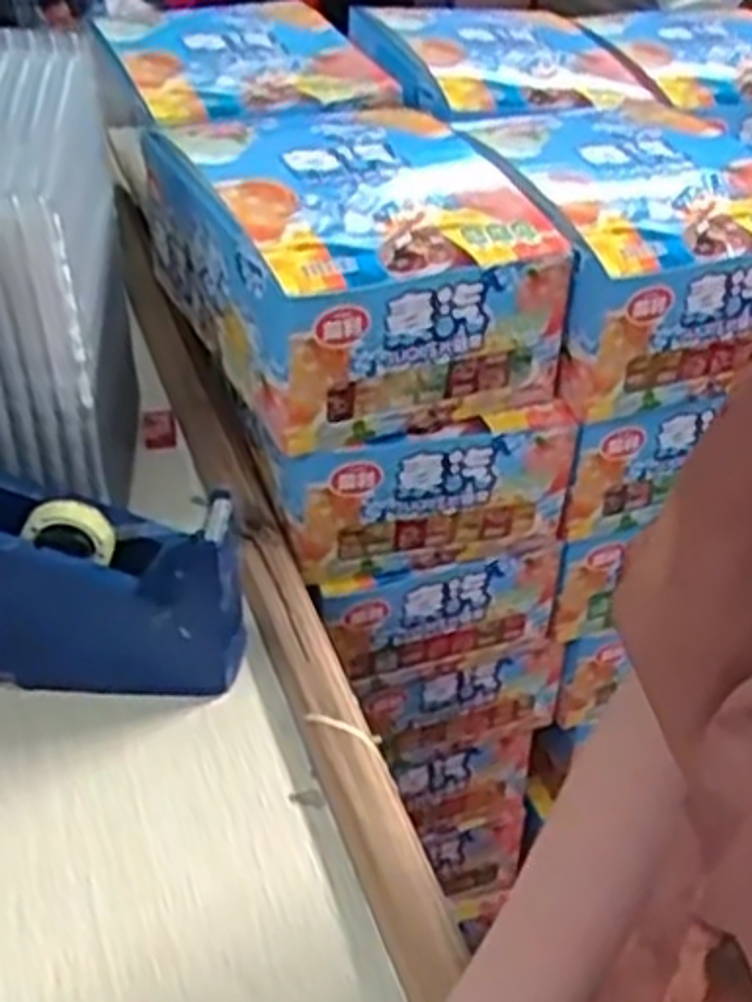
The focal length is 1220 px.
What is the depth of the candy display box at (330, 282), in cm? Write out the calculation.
Endpoints: (157, 258), (571, 258)
True size ≈ 21.9 cm
Apparent size = 571 - 157 = 414 px
Distance from the camera = focal length · true size / apparent size = 1220 · 21.9 / 414 = 64.5 cm
